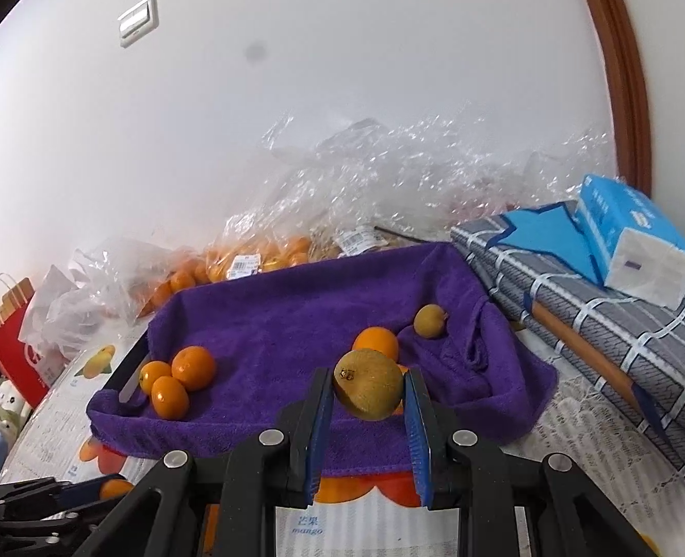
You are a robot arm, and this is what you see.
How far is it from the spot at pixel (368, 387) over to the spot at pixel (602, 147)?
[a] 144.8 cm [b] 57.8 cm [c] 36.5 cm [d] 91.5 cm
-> [b] 57.8 cm
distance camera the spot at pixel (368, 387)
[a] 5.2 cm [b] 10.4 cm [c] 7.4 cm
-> [b] 10.4 cm
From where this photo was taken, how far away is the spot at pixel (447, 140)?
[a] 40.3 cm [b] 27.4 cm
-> [a] 40.3 cm
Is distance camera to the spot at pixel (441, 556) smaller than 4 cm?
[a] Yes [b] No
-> [b] No
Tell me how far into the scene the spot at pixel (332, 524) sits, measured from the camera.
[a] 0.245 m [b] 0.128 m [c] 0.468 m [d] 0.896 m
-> [b] 0.128 m
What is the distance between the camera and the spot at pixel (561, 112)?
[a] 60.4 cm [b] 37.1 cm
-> [b] 37.1 cm
